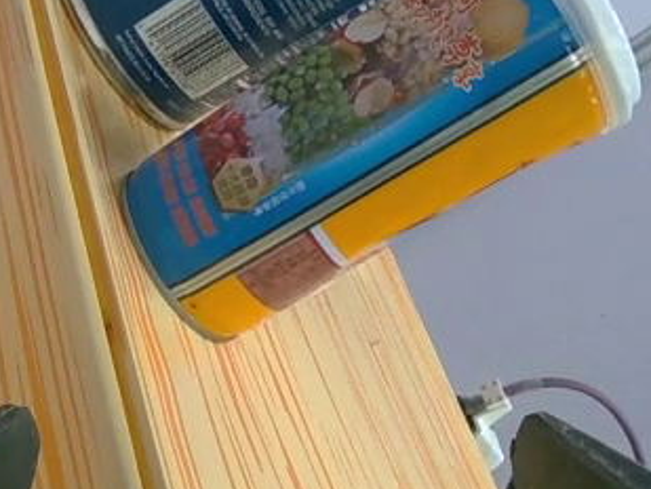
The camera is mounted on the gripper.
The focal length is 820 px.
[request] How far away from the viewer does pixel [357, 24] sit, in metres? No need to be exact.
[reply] Depth: 0.24 m.
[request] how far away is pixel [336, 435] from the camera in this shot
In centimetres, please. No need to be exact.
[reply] Close to 30 cm.
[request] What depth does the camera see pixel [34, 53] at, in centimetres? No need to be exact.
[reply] Maybe 25 cm.
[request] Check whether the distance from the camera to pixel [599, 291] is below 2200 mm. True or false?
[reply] True.
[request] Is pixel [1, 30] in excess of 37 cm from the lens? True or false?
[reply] False.
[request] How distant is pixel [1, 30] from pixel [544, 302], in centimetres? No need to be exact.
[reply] Just about 83 cm.
